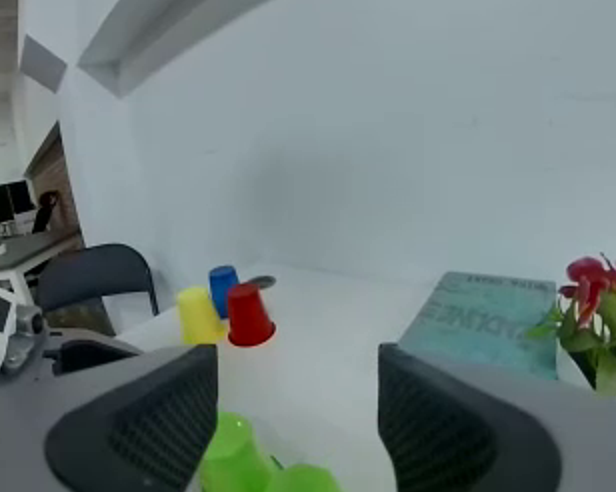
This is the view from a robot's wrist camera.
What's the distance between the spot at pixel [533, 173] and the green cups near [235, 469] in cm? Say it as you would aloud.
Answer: forty-seven centimetres
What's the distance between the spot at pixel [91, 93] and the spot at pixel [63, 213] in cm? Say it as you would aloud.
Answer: two hundred fifty centimetres
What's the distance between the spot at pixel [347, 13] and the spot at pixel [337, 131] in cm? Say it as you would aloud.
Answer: twenty centimetres
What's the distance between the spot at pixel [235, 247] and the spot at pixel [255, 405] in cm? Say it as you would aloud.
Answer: fifty-three centimetres
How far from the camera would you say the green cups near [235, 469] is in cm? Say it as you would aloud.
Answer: twenty centimetres
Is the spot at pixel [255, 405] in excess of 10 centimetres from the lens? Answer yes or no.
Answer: yes
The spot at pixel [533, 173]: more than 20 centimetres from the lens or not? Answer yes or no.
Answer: yes
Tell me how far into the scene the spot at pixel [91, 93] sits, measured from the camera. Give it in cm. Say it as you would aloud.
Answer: ninety centimetres
